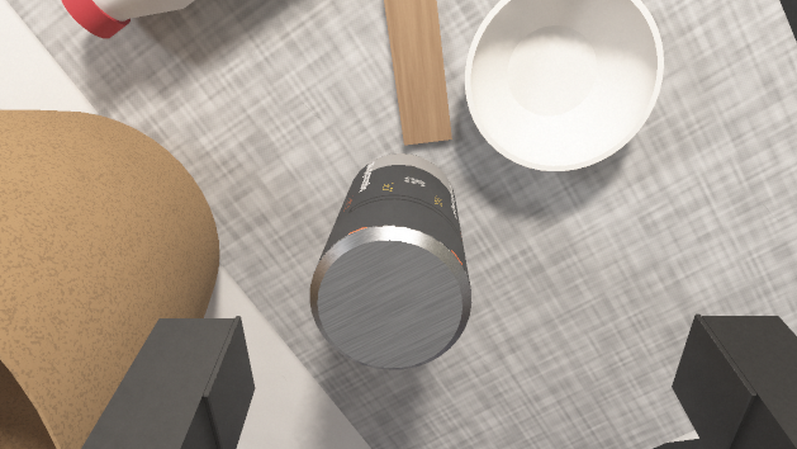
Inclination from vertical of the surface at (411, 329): 90°
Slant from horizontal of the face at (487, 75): 40°
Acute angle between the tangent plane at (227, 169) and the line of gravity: 90°
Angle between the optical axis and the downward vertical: 22°
